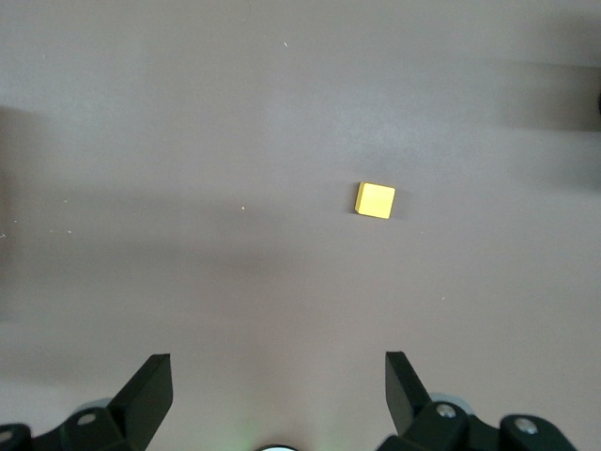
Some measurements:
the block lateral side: right
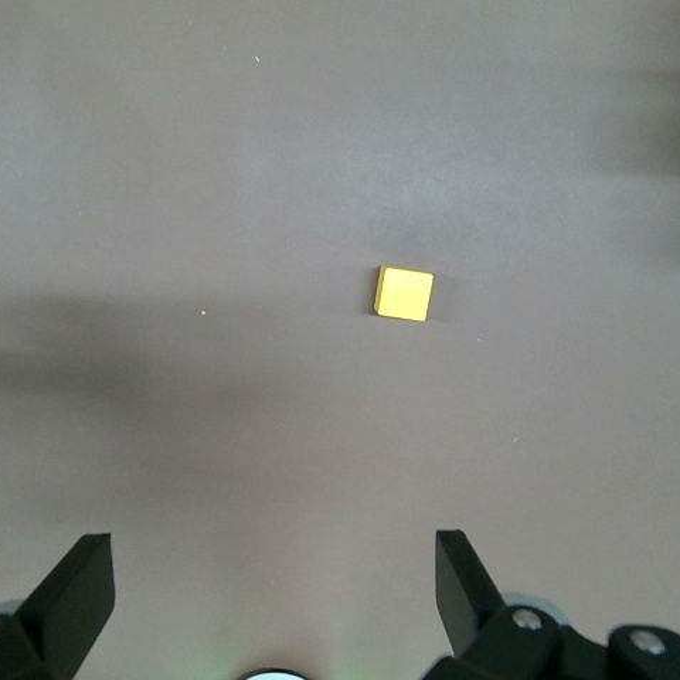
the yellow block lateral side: right
